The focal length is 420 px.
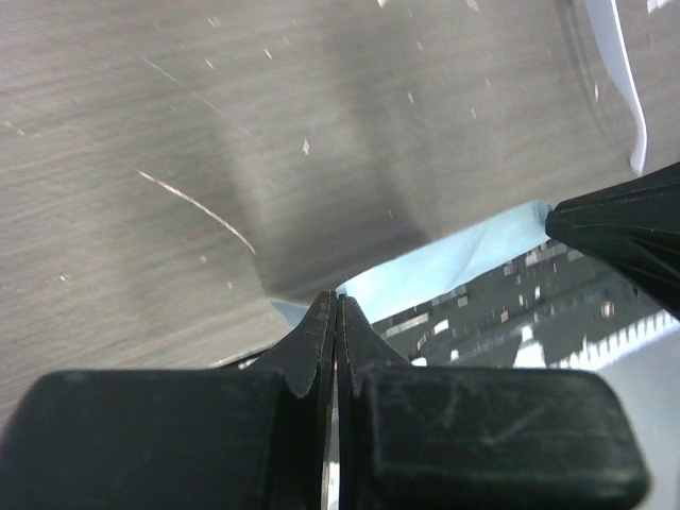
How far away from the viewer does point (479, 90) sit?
28.8 cm

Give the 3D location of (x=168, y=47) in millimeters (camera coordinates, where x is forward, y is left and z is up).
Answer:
(227, 95, 116)

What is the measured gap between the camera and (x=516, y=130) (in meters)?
0.302

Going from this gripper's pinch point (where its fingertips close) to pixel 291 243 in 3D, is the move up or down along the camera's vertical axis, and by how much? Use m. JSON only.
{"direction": "up", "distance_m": 0.025}

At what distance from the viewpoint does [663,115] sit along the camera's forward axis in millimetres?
341

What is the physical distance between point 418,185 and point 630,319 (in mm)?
243

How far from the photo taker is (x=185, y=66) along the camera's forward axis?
0.759 ft

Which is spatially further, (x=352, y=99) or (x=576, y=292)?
(x=576, y=292)

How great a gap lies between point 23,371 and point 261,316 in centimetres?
13.6

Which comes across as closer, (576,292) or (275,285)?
(275,285)

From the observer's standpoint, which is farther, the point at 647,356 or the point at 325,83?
the point at 647,356

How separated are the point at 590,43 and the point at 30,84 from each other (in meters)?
0.368

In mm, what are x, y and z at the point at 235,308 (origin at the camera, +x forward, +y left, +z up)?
(262, 66, -33)

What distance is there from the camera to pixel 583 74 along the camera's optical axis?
312 mm

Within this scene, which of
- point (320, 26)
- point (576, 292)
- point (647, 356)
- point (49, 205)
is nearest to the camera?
point (49, 205)

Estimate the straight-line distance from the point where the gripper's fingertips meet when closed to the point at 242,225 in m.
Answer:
0.126

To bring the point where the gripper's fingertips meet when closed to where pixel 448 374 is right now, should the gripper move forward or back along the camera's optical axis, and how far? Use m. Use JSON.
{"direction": "back", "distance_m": 0.115}

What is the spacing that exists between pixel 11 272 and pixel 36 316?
0.089 feet

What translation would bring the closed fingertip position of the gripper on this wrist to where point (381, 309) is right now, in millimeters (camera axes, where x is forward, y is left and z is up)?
(14, -19, -4)

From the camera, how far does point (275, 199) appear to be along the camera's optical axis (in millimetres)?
259

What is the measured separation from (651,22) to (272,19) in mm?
298

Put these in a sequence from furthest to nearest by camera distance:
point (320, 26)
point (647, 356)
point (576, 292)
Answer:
point (647, 356)
point (576, 292)
point (320, 26)

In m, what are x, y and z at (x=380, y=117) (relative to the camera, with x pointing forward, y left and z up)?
(0.270, -0.026, 0.090)

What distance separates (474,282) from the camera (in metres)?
0.312

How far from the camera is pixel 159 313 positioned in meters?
0.249

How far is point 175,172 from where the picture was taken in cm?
23.9

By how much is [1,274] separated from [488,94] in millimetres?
320
